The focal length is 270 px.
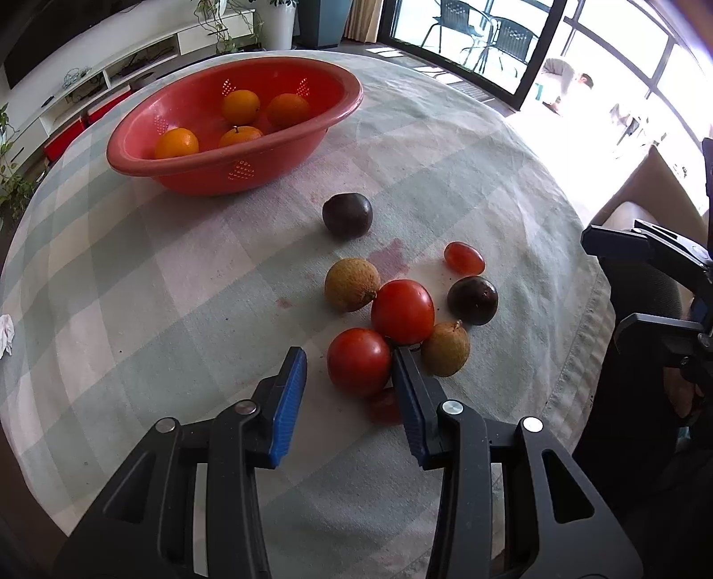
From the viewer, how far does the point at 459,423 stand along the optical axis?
6.8 centimetres

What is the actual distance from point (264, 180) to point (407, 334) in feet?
0.426

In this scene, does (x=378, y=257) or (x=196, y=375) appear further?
(x=378, y=257)

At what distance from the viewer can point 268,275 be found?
15.4cm

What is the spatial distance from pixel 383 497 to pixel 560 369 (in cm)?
13.8

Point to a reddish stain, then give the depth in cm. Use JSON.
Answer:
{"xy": [392, 261], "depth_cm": 16.6}

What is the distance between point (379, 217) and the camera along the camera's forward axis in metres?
0.181

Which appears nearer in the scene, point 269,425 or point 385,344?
point 269,425

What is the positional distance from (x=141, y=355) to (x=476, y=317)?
0.191 m

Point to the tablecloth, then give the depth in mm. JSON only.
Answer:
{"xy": [134, 276], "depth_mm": 141}

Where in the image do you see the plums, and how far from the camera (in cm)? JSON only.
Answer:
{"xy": [348, 215], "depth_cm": 15.5}

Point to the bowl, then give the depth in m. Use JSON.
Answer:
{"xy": [187, 169], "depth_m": 0.110}

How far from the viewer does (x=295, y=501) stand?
0.100 m

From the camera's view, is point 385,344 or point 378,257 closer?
point 385,344

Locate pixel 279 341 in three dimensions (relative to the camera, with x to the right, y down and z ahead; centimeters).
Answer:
(-3.5, 2.9, 13.7)

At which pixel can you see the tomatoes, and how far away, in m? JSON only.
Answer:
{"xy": [359, 365], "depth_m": 0.108}

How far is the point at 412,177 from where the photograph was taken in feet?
0.672

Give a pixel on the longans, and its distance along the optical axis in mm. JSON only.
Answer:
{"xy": [350, 285], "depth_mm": 130}

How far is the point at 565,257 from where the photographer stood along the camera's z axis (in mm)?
187

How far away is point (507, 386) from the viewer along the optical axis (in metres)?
0.133

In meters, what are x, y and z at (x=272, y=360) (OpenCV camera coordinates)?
(-0.038, 0.038, 0.132)

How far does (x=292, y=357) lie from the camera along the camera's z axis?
11.2 cm

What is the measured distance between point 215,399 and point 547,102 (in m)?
3.387
